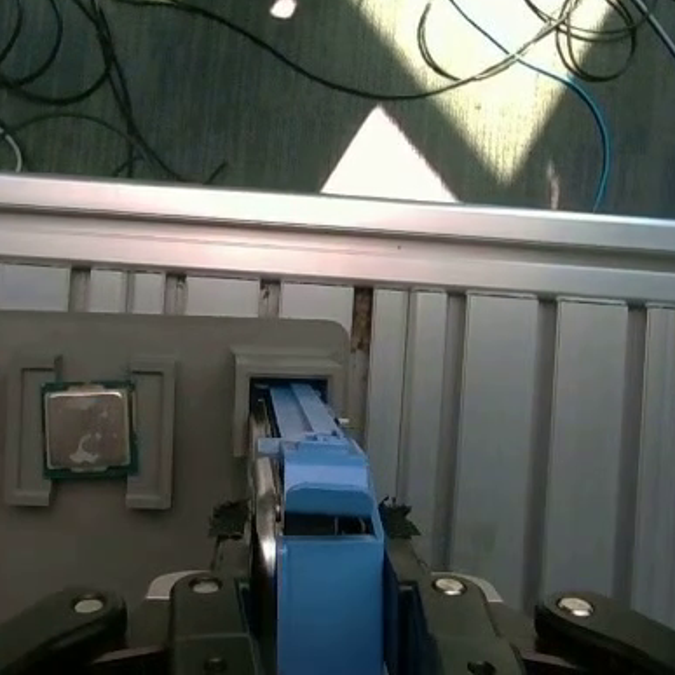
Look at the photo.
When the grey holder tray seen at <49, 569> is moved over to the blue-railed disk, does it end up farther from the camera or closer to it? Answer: closer
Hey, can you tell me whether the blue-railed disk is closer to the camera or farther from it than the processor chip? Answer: closer
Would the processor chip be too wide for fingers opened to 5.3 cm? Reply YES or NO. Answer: NO
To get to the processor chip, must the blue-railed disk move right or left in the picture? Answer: left
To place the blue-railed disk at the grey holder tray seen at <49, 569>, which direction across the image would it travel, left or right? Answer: left
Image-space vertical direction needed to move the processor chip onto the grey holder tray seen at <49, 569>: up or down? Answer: down
